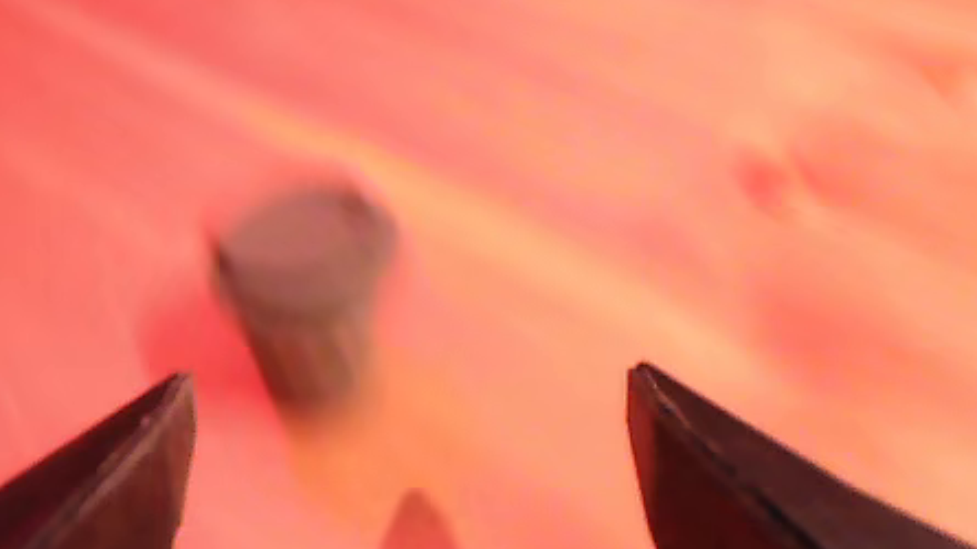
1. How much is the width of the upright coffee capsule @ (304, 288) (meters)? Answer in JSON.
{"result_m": 0.029}
